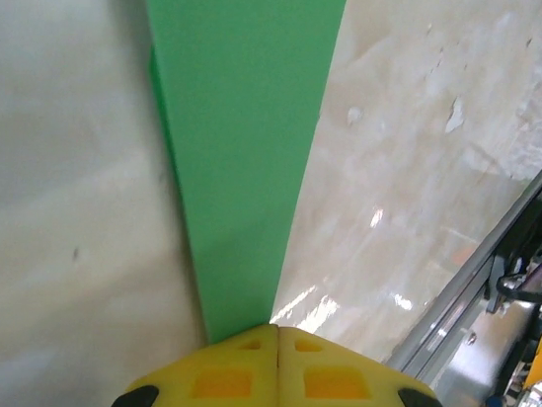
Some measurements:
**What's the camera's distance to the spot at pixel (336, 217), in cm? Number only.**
10.2

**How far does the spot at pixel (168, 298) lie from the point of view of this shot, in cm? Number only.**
7.0

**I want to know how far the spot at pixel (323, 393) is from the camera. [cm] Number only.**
7.2

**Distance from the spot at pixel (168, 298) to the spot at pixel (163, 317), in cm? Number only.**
0.4

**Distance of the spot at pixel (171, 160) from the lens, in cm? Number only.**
6.1

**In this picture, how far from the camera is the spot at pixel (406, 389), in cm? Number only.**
6.3

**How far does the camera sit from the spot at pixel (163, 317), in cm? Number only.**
7.1

